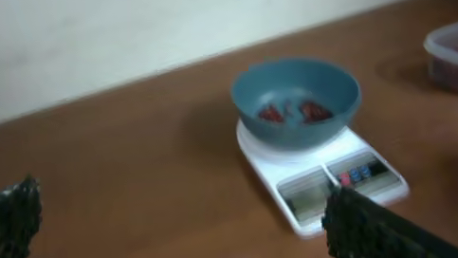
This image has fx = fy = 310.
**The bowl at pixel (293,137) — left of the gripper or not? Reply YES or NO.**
NO

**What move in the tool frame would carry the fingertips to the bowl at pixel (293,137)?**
5.0 inches to the right / 5.6 inches down / 9.5 inches forward

